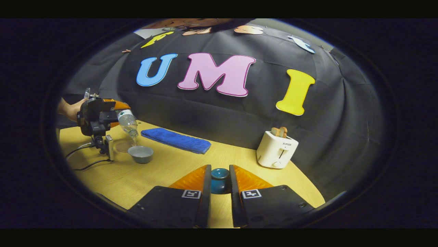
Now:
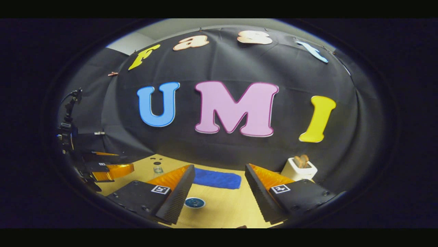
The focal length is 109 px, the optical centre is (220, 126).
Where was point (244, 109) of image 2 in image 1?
[223, 72]
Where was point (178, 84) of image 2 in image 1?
[176, 55]
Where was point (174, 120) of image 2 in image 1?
[162, 80]
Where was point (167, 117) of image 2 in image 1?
[158, 78]
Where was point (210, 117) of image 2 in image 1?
[193, 76]
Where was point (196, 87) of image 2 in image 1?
[189, 56]
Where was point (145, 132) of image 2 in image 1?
[133, 94]
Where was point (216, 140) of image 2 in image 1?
[194, 98]
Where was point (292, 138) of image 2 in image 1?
[268, 104]
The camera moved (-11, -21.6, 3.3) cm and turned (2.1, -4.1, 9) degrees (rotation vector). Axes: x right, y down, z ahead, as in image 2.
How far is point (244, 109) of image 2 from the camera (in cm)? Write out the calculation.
Match in image 1: (223, 72)
Lens distortion: too large to triangulate
Estimated depth: about 50.0 cm
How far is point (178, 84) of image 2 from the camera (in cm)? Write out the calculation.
Match in image 1: (176, 55)
Lens distortion: too large to triangulate
Estimated depth: about 56.9 cm
